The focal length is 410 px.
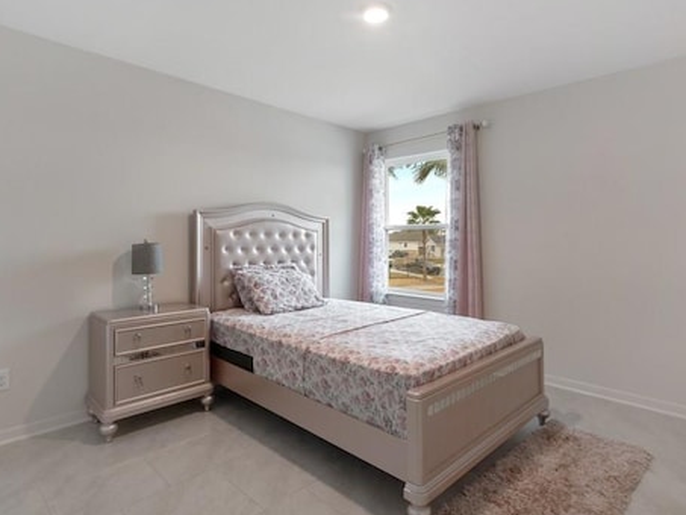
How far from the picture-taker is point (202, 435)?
2.59m

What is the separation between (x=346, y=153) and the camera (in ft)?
15.1

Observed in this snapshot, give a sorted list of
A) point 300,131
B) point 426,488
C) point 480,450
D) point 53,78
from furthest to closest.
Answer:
point 300,131
point 53,78
point 480,450
point 426,488

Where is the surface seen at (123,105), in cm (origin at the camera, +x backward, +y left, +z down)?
(-283, 157, -109)

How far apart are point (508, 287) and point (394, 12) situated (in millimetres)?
2513

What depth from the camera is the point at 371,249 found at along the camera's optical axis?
183 inches

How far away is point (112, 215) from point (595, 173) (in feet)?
11.8

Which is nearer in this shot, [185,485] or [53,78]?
[185,485]

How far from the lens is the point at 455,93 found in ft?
11.6

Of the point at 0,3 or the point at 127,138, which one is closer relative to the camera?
the point at 0,3

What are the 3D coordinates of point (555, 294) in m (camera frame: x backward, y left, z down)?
(-3.51, -1.74, 0.29)

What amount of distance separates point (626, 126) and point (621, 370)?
5.91ft

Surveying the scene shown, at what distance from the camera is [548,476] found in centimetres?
219

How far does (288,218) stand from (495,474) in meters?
2.62

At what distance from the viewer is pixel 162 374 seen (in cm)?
269

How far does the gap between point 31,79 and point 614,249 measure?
416 cm

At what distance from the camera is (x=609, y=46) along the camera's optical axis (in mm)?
2674

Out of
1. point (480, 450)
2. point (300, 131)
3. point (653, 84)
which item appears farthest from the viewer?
point (300, 131)

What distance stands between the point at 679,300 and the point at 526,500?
6.34ft

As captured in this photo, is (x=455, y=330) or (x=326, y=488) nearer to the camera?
(x=326, y=488)

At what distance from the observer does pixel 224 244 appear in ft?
11.1

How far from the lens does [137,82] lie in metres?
2.89

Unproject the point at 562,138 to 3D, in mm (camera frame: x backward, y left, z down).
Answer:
(-3386, -1769, -972)
